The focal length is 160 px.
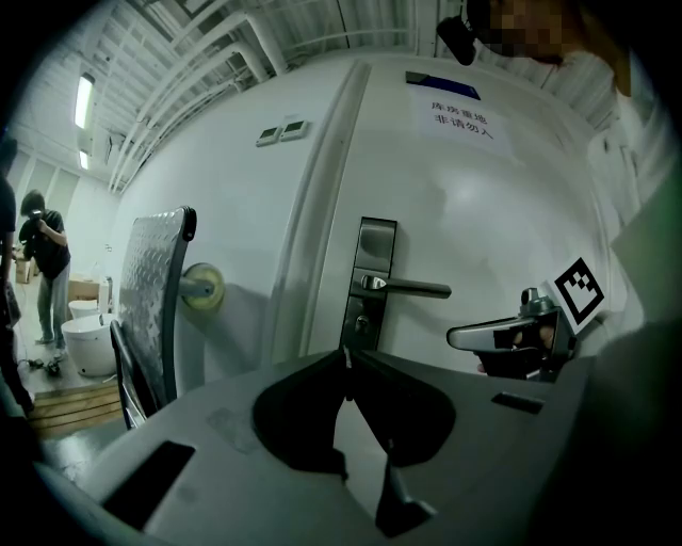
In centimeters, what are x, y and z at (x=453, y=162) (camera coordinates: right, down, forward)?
(25.1, -24.7, 28.5)

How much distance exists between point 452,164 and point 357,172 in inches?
8.64

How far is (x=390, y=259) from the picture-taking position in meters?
0.274

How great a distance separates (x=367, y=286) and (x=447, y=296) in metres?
0.115

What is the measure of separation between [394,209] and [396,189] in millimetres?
48

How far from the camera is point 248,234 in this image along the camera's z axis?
0.397 meters

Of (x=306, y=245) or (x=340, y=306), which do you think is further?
(x=306, y=245)

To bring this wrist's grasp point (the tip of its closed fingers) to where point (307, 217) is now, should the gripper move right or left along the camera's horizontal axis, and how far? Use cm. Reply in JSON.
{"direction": "left", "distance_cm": 8.6}

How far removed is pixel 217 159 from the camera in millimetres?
510

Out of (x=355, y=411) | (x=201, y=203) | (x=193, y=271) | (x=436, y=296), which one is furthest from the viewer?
(x=201, y=203)

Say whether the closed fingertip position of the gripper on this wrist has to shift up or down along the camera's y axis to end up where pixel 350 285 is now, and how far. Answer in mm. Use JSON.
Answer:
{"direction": "up", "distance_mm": 28}

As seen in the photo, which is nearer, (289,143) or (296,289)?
(296,289)

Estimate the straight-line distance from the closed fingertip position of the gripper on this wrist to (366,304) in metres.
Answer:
0.163

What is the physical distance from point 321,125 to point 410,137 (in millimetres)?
263

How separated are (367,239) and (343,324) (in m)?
0.157

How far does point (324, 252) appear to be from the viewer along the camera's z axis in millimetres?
313

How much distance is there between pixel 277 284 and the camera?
336mm

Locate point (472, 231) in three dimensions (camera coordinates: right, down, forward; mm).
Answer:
(255, -77, 263)

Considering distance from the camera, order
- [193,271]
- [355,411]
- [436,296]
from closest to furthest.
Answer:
[436,296], [355,411], [193,271]

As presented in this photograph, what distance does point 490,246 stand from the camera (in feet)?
0.831

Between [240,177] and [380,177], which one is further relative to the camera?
[240,177]

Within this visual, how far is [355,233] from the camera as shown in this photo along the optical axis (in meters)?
0.298

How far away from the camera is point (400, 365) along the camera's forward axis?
7.9 centimetres

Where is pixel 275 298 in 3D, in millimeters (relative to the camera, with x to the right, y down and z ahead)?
(-148, 60, 334)

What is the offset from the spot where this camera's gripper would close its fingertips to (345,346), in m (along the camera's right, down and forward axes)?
(-0.003, 0.078, 0.156)

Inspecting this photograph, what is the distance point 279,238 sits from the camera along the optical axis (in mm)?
367

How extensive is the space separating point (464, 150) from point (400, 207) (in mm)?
249
